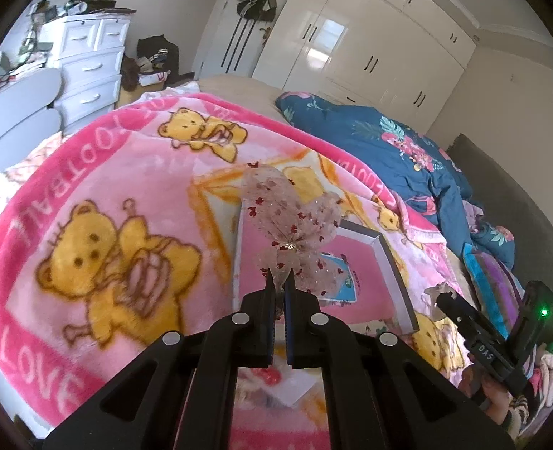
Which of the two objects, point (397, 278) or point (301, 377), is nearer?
point (301, 377)

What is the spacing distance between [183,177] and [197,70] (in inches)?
130.10

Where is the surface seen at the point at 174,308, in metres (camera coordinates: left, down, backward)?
(0.110, 0.091, -0.209)

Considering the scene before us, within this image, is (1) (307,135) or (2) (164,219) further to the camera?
(1) (307,135)

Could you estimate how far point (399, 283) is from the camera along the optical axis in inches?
14.09

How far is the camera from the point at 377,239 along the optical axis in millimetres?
443

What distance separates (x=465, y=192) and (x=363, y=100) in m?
1.799

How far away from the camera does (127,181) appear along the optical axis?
11.33 inches

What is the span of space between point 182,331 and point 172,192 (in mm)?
214

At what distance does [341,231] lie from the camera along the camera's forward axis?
1.386ft

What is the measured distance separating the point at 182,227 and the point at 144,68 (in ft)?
5.523

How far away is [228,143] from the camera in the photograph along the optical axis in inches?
19.13

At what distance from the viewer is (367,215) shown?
1.754 ft

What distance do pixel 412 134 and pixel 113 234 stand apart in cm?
138.6

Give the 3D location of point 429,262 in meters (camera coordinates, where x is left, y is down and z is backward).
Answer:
(-0.428, 0.105, -0.505)

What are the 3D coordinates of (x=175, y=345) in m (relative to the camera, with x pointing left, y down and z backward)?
(0.035, 0.042, -0.063)

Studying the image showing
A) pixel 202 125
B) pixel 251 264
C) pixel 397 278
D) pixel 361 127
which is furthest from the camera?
pixel 361 127

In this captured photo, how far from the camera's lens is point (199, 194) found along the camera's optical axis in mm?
342

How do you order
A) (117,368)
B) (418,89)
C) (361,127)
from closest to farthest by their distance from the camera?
(117,368) → (361,127) → (418,89)

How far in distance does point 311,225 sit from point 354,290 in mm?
245

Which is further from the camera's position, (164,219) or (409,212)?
(409,212)

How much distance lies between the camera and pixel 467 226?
64.2 centimetres

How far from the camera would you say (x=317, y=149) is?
2.014ft
